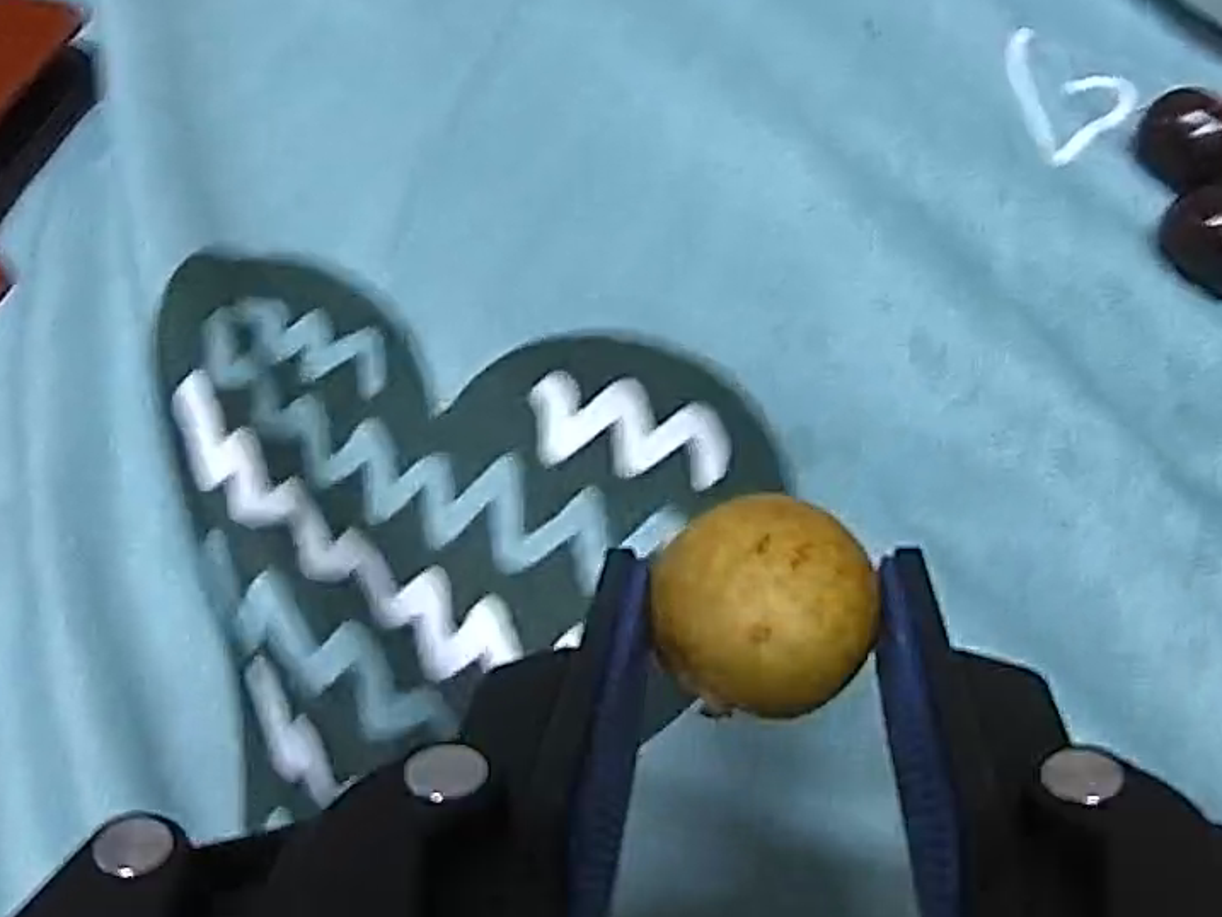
Question: If this photo were printed as a transparency, would the dark fruit at (1207,232) appear on the right or left when viewed face-up? Return JSON.
Answer: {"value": "right"}

Question: In a horizontally mirrored copy of this shot, the small yellow-brown fruit at (762,594) sits on which side of the dark fruit at (1207,232), left or right? Return JSON.
Answer: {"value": "right"}

